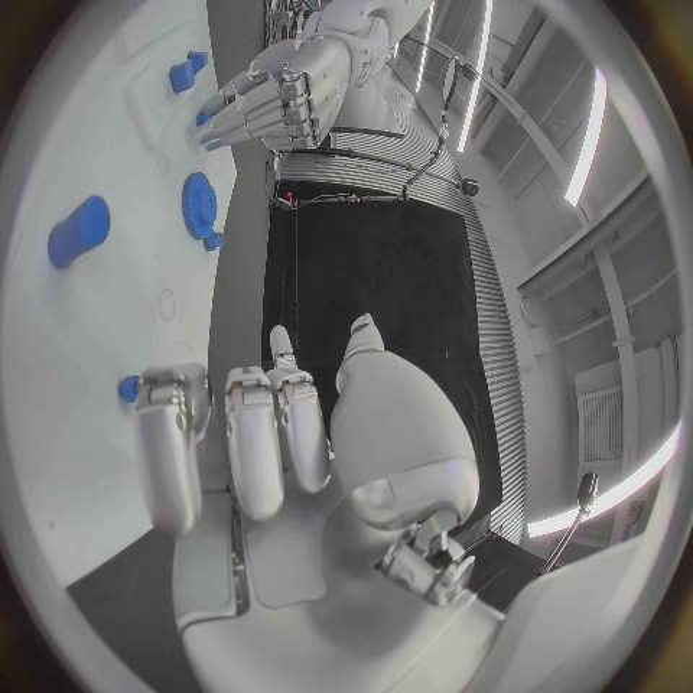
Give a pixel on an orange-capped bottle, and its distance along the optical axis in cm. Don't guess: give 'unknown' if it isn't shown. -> unknown
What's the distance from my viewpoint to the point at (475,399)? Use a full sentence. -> The point at (475,399) lies at roughly 110.5cm from the camera.
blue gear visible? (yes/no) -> Yes
